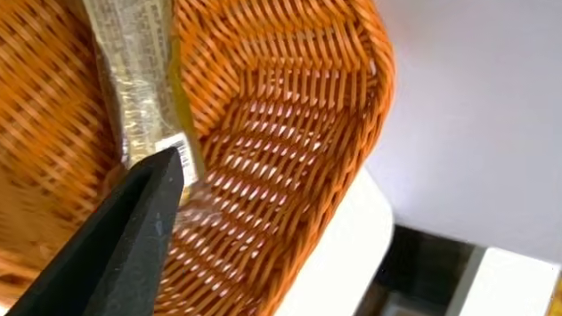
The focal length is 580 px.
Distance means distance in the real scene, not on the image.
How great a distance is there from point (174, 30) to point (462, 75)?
5.92 inches

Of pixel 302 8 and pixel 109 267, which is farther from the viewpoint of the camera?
pixel 302 8

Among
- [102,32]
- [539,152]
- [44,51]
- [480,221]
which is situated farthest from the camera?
[480,221]

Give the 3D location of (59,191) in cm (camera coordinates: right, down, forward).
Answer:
(-9.7, 1.5, 26.3)

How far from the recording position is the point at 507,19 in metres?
0.26

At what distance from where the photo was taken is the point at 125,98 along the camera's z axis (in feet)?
0.79

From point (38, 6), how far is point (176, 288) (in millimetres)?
134

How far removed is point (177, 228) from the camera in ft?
0.96

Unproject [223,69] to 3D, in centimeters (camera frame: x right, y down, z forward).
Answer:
(-3.0, -4.7, 32.1)

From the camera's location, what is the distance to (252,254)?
0.27 m

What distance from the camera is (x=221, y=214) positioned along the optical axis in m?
0.29

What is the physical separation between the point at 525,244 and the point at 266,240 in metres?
0.25

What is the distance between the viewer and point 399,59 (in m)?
0.32

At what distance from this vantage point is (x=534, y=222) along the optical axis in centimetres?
39.4

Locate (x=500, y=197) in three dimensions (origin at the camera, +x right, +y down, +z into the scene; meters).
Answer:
(0.154, 0.028, 0.391)

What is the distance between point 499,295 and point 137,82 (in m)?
0.62

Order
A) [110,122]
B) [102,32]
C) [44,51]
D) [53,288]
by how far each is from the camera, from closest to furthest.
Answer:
[53,288]
[102,32]
[44,51]
[110,122]

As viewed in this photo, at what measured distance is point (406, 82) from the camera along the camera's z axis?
33.5 cm

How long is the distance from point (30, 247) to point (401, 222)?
0.39 meters

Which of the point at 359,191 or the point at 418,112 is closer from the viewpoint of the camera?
the point at 418,112

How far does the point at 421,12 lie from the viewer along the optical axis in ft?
0.92

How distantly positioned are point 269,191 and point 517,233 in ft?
0.75

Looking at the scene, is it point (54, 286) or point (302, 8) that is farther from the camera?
point (302, 8)
